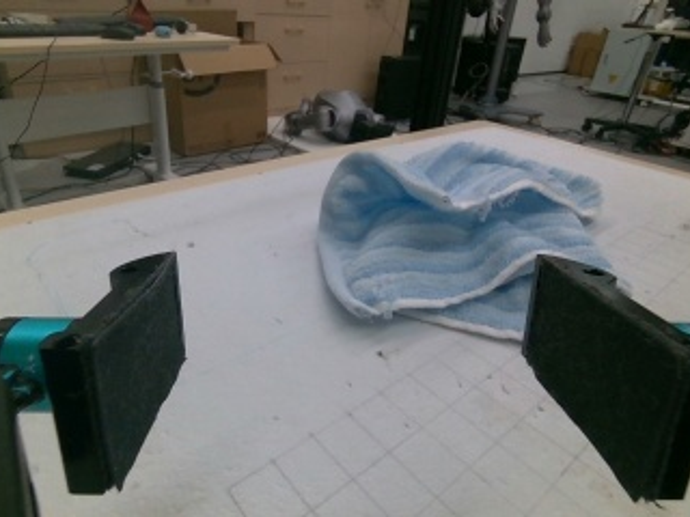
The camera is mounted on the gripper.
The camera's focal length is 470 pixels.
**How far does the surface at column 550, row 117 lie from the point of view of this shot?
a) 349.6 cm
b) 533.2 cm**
a) 349.6 cm

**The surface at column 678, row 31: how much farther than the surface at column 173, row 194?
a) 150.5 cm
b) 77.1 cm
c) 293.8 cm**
c) 293.8 cm

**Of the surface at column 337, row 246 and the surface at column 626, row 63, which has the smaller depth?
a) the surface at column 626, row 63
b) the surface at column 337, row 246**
b) the surface at column 337, row 246

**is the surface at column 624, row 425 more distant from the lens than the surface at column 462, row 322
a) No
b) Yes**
a) No

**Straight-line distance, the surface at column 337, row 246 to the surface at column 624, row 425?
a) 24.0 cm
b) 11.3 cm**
a) 24.0 cm

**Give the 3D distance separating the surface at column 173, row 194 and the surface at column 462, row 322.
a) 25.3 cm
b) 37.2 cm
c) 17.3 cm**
a) 25.3 cm

